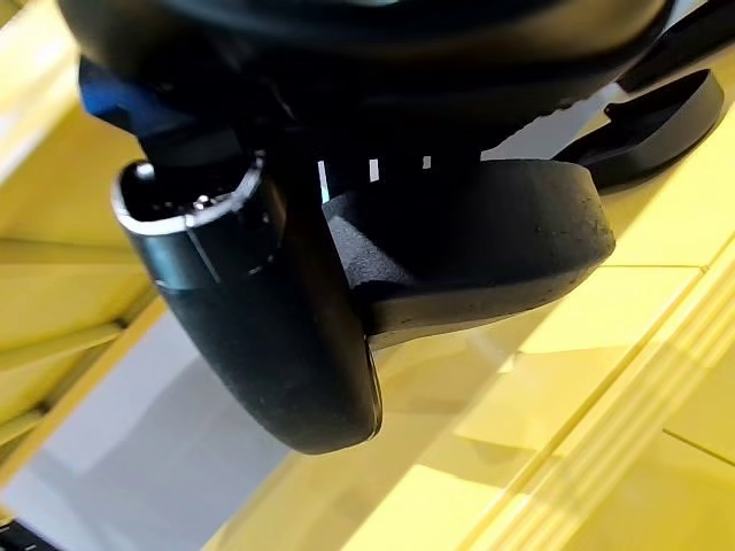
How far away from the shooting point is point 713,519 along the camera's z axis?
0.40 metres

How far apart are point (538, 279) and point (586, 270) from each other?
18 mm

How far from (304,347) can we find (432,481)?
0.28 meters

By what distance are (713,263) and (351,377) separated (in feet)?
0.96

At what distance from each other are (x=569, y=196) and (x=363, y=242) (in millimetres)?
57

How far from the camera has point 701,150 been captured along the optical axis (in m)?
0.33

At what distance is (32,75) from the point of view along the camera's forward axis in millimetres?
176

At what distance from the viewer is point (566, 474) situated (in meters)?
0.21

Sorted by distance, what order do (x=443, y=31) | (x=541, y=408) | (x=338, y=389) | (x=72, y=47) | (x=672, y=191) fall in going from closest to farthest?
(x=443, y=31) → (x=338, y=389) → (x=72, y=47) → (x=541, y=408) → (x=672, y=191)

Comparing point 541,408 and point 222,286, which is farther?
point 541,408

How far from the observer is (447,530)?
0.804 feet

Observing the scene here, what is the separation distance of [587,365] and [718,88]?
0.32 metres

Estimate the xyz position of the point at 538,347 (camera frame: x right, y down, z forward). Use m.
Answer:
(0.156, 0.057, 0.312)

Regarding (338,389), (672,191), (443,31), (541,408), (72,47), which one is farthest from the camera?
(672,191)

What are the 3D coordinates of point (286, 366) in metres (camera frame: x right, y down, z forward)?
(-0.015, 0.016, 0.066)

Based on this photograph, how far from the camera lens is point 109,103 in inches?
2.00

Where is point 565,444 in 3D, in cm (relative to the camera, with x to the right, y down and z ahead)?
(13.1, 10.5, 22.5)

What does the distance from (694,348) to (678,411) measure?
0.04 m

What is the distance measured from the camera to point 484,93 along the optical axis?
0.190 feet

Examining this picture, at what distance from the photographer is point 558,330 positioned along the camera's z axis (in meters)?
0.31

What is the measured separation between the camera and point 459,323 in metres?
0.09

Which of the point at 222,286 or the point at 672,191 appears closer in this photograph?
the point at 222,286

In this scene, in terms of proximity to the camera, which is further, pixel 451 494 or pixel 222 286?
pixel 451 494
